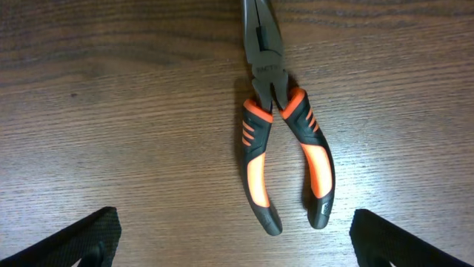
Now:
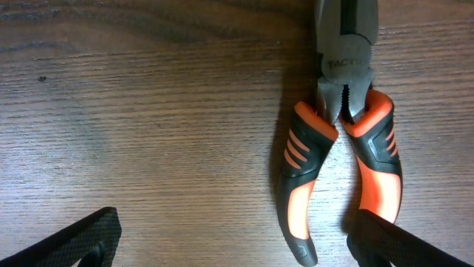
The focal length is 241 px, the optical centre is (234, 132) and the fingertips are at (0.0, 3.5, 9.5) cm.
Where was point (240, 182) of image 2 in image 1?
[215, 166]
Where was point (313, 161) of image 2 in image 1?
[260, 139]
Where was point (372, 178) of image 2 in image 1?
[306, 150]
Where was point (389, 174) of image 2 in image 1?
[317, 146]
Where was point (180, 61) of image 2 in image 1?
[165, 77]
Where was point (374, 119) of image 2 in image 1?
[294, 104]
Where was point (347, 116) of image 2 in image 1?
[278, 105]
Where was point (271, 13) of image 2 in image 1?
[221, 42]
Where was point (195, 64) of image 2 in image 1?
[174, 78]
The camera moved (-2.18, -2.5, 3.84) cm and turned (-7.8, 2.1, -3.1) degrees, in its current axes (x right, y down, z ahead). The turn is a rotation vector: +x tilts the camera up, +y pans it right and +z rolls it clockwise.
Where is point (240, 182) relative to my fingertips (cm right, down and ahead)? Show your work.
Match in image 1: (215, 166)
Lens distortion: small
With the camera's turn undone = (215, 166) rotated by (7.8, -2.1, 3.1) degrees = (205, 132)
Shift in y = 132 − 182 = -50 px
Pixels from centre = 132 − 132 = 0 px
Depth = (focal length × move down − pixels from centre × move ahead) ÷ shift = (241 × (-2.5) − 0 × 3.84) ÷ (-50) = (-602.5 − 0) ÷ (-50) = -602.5 ÷ (-50) = 12.1 cm
Right of the camera = (x − centre x) × depth ÷ focal length = (240 − 234) × 12.1 ÷ 241 = 0.3 cm
Down from the camera = (y − centre y) × depth ÷ focal length = (182 − 132) × 12.1 ÷ 241 = 2.5 cm
Offset = (right, down, depth) − fingertips = (0.3, 2.5, 12.1) − (0.0, 3.5, 9.5) = (0.3, -1.0, 2.6) cm
Between the fingers? no
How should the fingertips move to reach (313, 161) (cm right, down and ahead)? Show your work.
Match in image 1: (260, 139)
Lens distortion: small
With the camera's turn undone = (260, 139) rotated by (7.8, -2.1, 3.1) degrees = (252, 107)
Shift in x = 252 − 313 = -61 px
Pixels from centre = 252 − 234 = 18 px
Depth = (focal length × move right − pixels from centre × move ahead) ÷ shift = (241 × (-2.18) − 18 × 3.84) ÷ (-61) = (-525.38 − 69.12) ÷ (-61) = -594.5 ÷ (-61) = 9.7 cm
Right of the camera = (x − centre x) × depth ÷ focal length = (313 − 234) × 9.7 ÷ 241 = 3.2 cm
Down from the camera = (y − centre y) × depth ÷ focal length = (161 − 132) × 9.7 ÷ 241 = 1.2 cm
Offset = (right, down, depth) − fingertips = (3.2, 1.2, 9.7) − (0.0, 3.5, 9.5) = (3.2, -2.3, 0.2) cm
Between the fingers? no
